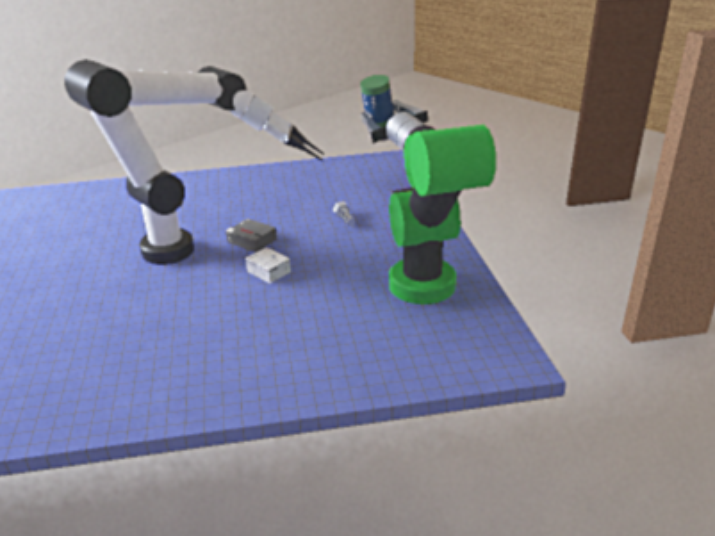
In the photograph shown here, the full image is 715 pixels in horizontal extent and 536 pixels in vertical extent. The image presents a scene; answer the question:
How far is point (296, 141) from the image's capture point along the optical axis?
1.60 m

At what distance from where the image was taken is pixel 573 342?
262.9 centimetres

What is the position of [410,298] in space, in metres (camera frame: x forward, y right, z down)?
(1.245, 0.096, 0.055)

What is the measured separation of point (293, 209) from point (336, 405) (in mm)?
681

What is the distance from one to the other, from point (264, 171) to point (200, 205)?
9.18 inches

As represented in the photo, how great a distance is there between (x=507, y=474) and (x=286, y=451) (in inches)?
27.23

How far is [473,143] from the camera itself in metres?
1.00

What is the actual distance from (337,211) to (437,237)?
0.40 m

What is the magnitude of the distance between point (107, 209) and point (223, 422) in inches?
32.89

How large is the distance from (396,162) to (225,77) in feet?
1.70

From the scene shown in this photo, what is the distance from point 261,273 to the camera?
1.33 m

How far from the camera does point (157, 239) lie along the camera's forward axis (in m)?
1.39

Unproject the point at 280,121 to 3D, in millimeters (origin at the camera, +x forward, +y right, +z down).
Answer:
(1608, -179, -340)

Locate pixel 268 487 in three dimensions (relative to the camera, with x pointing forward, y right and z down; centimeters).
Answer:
(205.8, -27.1, 66.5)

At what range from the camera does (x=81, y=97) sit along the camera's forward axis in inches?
46.44

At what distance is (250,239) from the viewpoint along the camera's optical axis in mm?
1422

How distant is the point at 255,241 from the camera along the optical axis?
1.42 m

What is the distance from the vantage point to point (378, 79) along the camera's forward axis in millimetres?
1388
